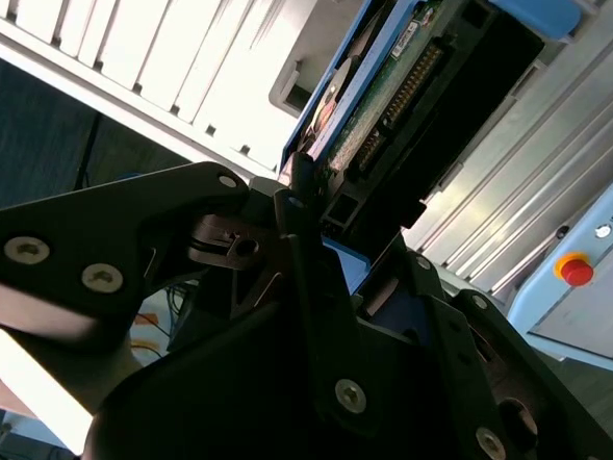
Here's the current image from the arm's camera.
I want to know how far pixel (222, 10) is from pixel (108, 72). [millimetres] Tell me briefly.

Measured point to point, pixel (222, 10) and pixel (108, 72) are 126 millimetres apart.

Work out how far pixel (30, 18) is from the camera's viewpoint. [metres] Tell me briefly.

Looking through the camera, pixel (30, 18) is about 0.368 metres away.

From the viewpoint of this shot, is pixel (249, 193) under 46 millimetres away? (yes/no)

no

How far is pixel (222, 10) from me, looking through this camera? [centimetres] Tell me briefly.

Pixel (222, 10) has a depth from the camera of 36.4 centimetres.

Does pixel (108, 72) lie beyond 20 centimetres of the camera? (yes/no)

yes

